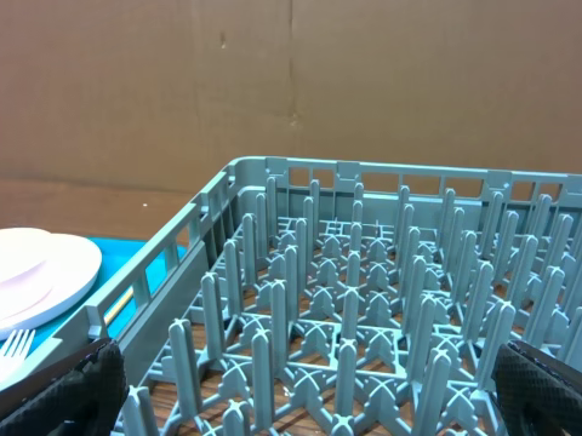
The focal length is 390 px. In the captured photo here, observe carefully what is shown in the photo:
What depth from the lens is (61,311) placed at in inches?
14.68

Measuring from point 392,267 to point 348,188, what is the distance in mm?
125

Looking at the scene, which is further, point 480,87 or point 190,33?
point 190,33

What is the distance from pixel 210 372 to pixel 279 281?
0.098 metres

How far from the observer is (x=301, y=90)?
0.569 meters

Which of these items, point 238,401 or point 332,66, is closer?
point 238,401

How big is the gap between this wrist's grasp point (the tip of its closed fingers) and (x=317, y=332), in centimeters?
24.9

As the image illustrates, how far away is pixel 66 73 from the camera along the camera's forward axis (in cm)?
64.0

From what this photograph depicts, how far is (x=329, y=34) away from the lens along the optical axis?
0.531m

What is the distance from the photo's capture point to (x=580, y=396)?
6.4 centimetres

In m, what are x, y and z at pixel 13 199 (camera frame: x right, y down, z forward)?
(-0.453, -0.031, 0.661)

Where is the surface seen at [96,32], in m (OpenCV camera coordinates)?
(-0.293, -0.281, 0.602)

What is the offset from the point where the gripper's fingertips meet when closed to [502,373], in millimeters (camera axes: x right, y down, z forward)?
(46, 2, -5)

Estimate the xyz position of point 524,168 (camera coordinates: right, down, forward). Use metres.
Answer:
(0.332, -0.070, 0.541)

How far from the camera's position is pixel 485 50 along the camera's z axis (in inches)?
19.50

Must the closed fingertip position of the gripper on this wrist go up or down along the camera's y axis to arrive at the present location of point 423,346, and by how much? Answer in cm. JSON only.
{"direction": "down", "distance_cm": 5.9}

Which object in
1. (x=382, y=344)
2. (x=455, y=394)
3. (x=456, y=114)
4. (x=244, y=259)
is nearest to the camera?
(x=455, y=394)

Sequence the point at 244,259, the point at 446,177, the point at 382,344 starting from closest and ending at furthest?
the point at 382,344, the point at 244,259, the point at 446,177

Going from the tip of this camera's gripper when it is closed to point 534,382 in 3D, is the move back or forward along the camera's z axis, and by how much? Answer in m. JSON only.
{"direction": "back", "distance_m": 0.018}

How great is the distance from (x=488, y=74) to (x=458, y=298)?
0.314 meters

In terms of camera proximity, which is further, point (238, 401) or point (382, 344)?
point (382, 344)

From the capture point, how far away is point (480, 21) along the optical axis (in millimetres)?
484

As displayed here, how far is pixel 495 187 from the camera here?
47.2cm

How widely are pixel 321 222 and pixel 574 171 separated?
1.184 feet

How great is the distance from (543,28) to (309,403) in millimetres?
514

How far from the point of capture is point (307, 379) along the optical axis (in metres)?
0.279

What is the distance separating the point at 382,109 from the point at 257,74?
188 millimetres
